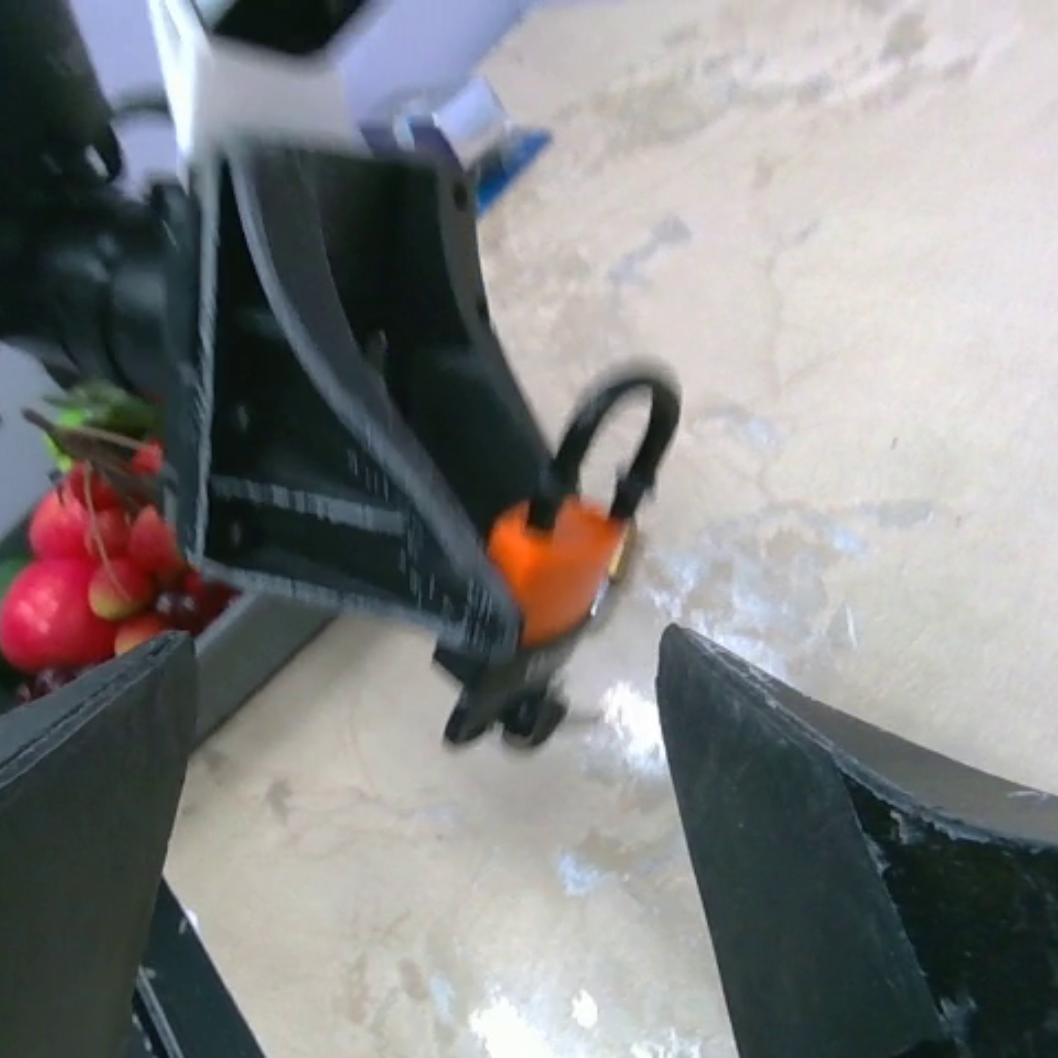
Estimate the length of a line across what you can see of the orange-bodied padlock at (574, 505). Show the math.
Physical size ≈ 5.9 cm
Edge pixels: (522, 609), (643, 369)
Apparent size = √((643 - 522)² + (609 - 369)²) = 269 px
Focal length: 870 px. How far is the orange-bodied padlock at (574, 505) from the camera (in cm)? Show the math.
Distance = focal length × physical size / apparent size = 870 × 5.9 / 269 = 19.1 cm
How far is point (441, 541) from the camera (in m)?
0.192
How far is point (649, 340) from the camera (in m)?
0.470
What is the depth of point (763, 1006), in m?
0.100
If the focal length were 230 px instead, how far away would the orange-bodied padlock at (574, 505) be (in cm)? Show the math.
Distance = focal length × physical size / apparent size = 230 × 5.9 / 269 = 5.0 cm
